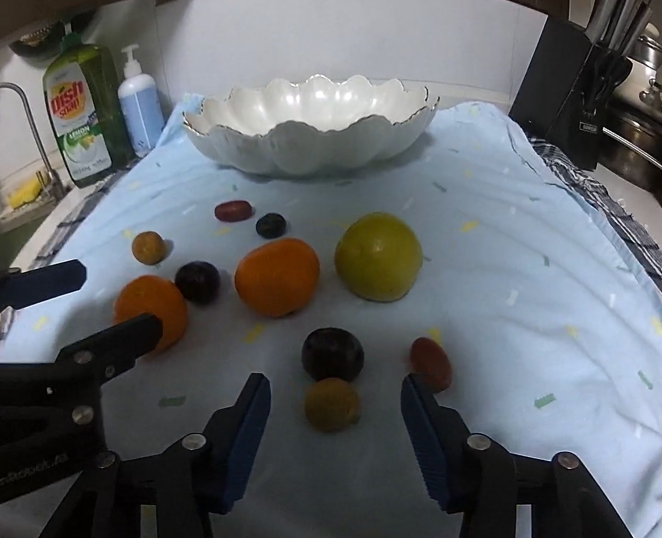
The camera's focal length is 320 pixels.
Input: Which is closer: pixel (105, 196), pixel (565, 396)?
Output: Pixel (565, 396).
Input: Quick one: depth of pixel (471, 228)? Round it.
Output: 23 cm.
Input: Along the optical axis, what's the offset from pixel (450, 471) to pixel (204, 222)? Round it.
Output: 19 cm.
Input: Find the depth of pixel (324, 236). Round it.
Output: 23 cm.
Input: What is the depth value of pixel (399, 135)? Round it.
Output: 26 cm.
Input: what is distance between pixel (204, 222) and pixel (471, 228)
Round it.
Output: 22 cm.
